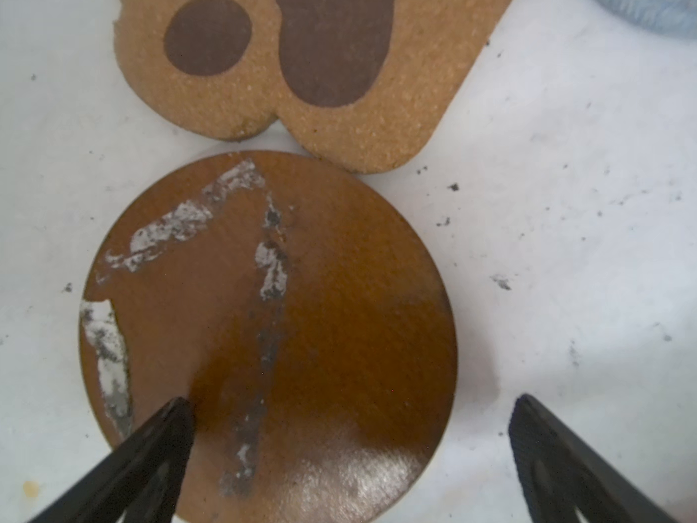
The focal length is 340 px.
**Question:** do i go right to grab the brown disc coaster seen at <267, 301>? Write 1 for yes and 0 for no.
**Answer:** 0

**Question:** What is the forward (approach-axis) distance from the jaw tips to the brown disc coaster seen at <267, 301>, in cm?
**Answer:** 1.4

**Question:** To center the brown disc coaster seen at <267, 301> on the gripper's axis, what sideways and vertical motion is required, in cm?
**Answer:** left by 2.3 and up by 2.8

